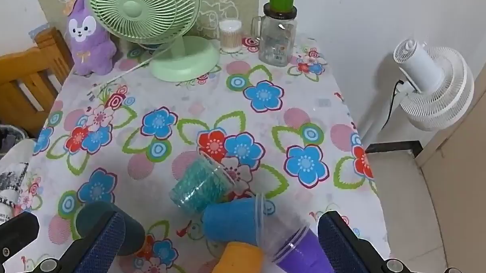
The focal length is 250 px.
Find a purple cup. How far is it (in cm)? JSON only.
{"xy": [301, 256], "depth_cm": 26.5}
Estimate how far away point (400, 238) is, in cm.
94.3
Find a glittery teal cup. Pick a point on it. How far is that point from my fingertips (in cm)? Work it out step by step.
Where the fingertips would meet: at (223, 212), depth ≈ 12.9 cm
Glittery teal cup: at (206, 182), depth ≈ 33.3 cm
Forward = object depth − fingertip depth = 33.3 − 12.9 = 20.4 cm
Right of the fingertips ≈ -2.1 cm
Down from the fingertips ≈ 1.5 cm
Distance = √(forward² + right² + down²) = √(20.4² + (-2.1)² + 1.5²) = 20.6 cm
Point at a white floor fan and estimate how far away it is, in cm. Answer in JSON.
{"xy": [424, 97], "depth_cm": 53.5}
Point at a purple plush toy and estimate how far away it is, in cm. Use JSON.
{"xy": [92, 48], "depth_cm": 52.4}
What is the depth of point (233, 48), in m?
0.587
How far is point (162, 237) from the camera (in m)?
0.353
